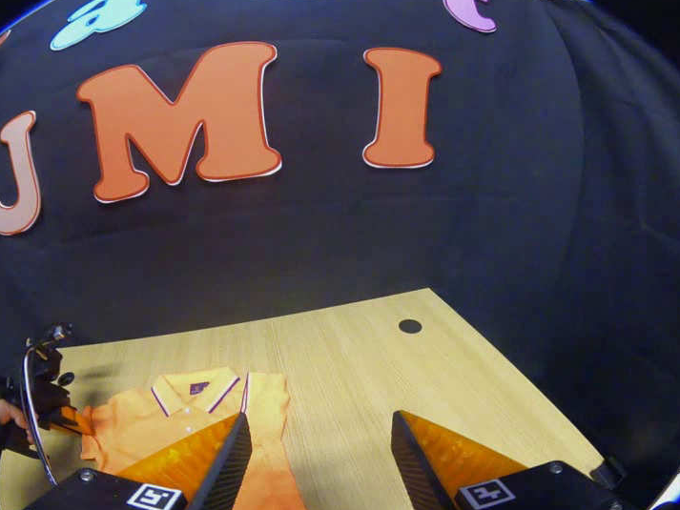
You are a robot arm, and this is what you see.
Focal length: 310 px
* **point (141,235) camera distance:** 20.1 in
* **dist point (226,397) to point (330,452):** 8.5 in
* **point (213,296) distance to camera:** 24.6 in
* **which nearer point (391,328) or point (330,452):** Point (330,452)
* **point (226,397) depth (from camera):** 17.7 in
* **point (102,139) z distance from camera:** 15.3 in
